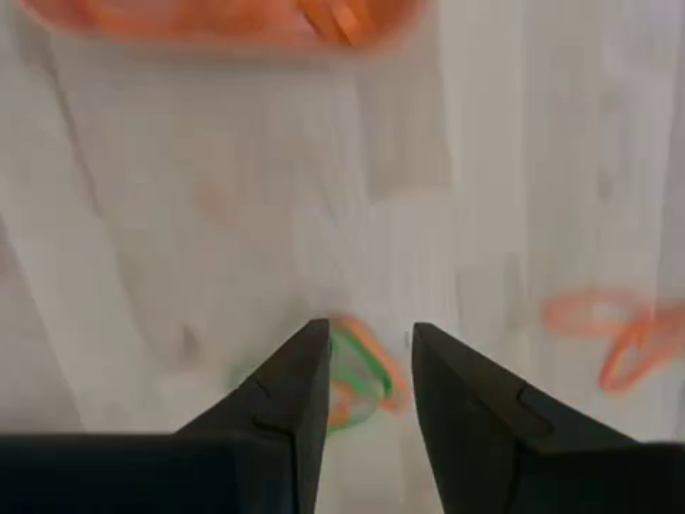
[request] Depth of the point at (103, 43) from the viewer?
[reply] 21.0 centimeters.
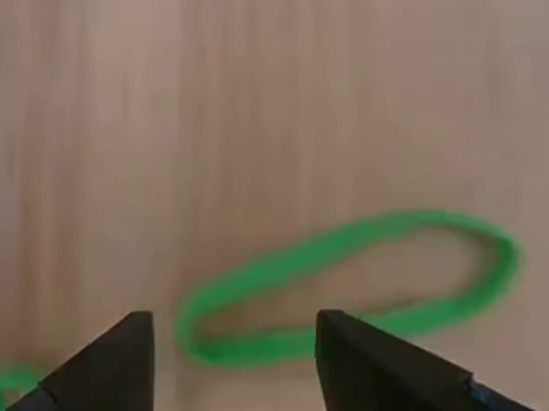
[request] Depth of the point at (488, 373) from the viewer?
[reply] 14.4 centimeters.
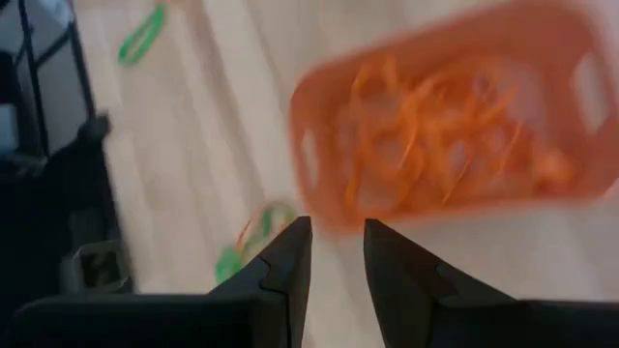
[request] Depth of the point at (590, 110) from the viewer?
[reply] 17.7 centimeters.
